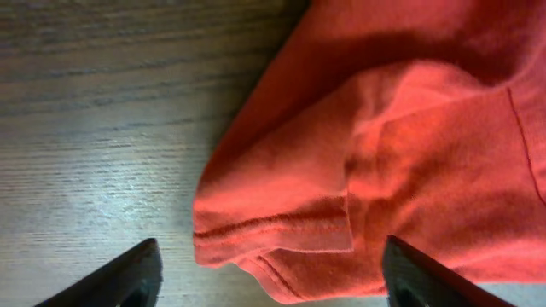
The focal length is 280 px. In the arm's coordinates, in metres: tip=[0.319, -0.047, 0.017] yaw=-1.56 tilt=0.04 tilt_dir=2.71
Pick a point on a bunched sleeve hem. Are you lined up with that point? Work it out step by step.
Bunched sleeve hem: at (281, 230)
Going straight down, the gripper lands at: (272, 217)
Gap right in the picture: about 0.004 m
Gap up in the picture: about -0.006 m
Picture right, in the arm's axes = (cos(yaw), sin(yaw)) = (cos(-1.56), sin(-1.56)) = (0.011, -1.000)
Picture up, in the arm's axes = (-sin(yaw), cos(yaw)) = (1.000, 0.011)
Move = gap right * picture right + gap up * picture up = 0.004 * (0.011, -1.000) + (-0.006) * (1.000, 0.011) = (-0.006, -0.004) m
Target = tip + move = (0.319, -0.047) + (-0.006, -0.004) = (0.313, -0.051) m
Distance to move = sqrt((-0.006)^2 + (-0.004)^2) = 0.007 m
Lined up (within 0.02 m)? 0.007 < 0.02, so yes
